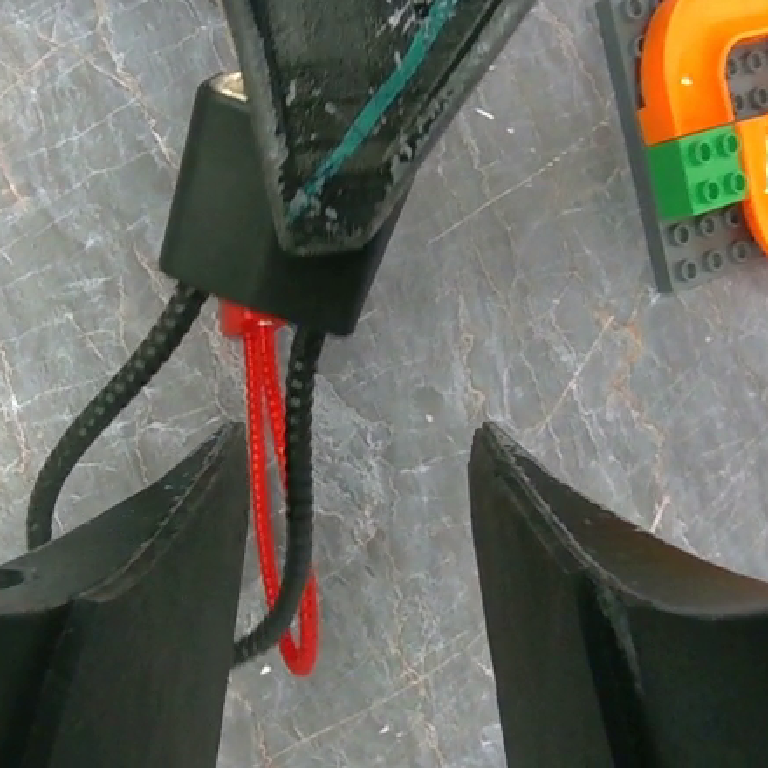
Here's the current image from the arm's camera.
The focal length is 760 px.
Q: Please find the distance between the green brick at pixel (697,175) and the gripper's fingertips. (Unit: cm) Just the number.
A: 22.3
